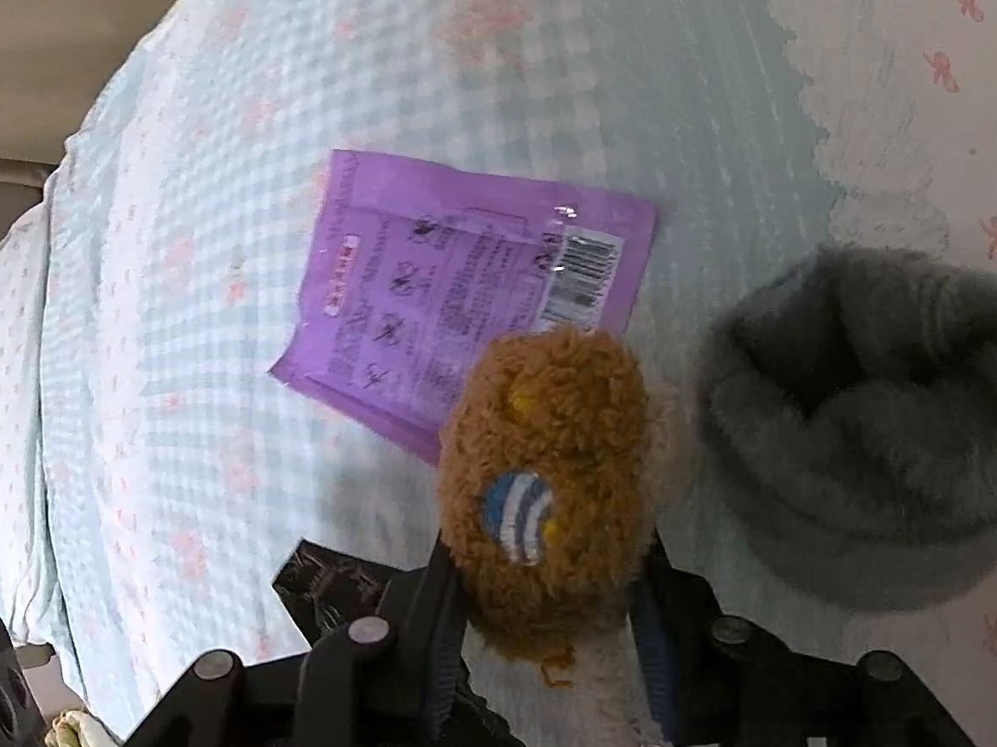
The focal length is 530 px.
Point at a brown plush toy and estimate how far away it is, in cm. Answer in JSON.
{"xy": [552, 473], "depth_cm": 9.2}
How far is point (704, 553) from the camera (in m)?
0.14
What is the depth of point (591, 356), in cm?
9.8
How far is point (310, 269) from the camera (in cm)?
20.5
